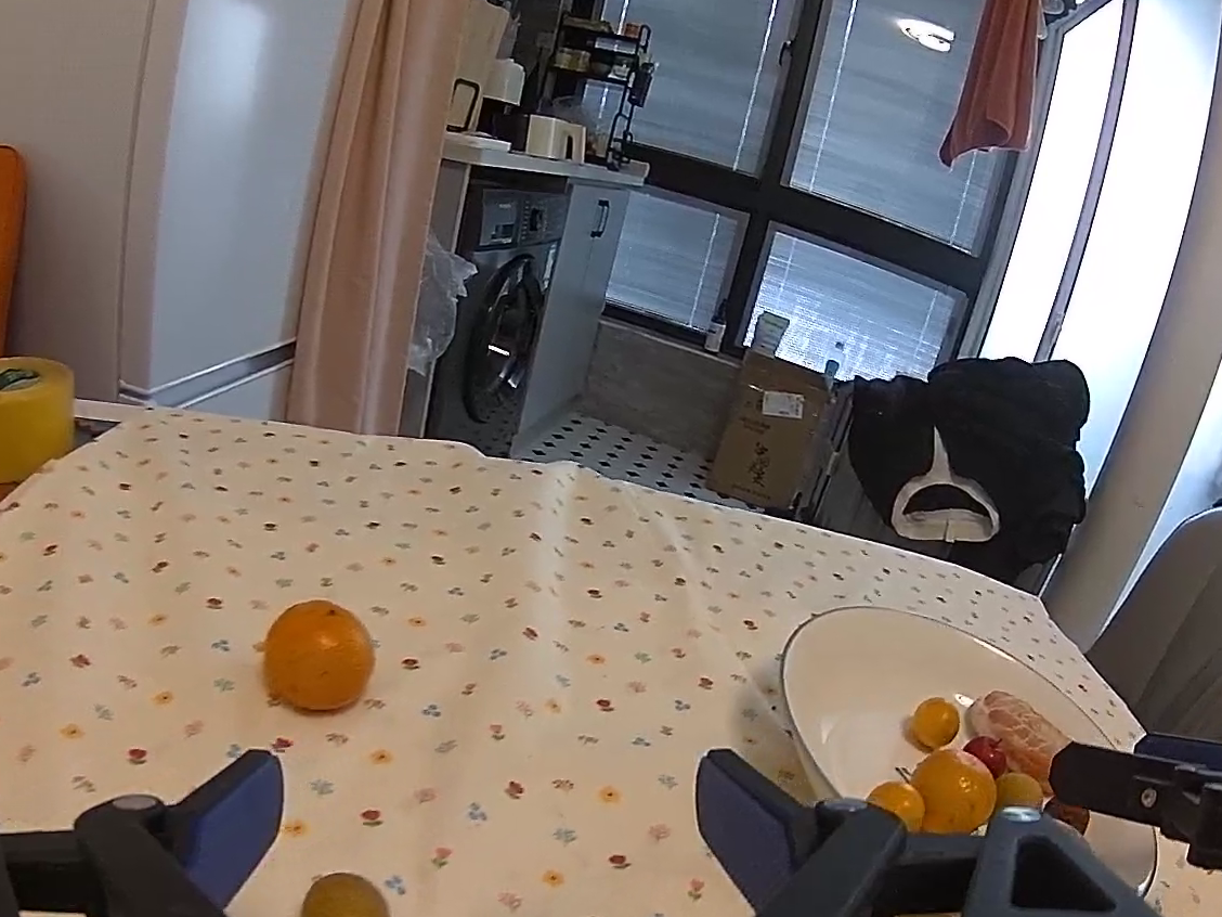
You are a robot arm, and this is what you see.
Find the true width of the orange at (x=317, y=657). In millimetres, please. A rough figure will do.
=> 41
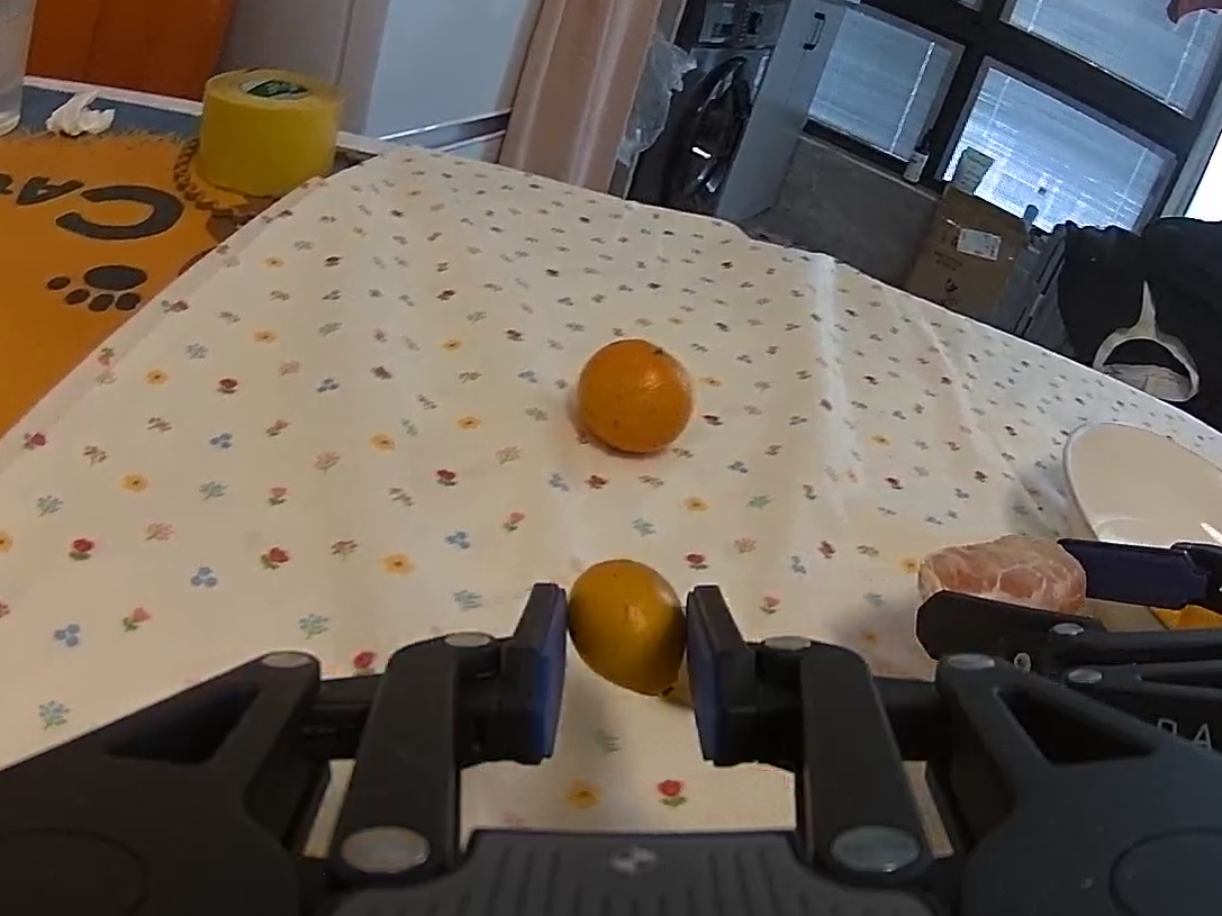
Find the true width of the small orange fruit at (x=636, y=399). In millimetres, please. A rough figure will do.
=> 41
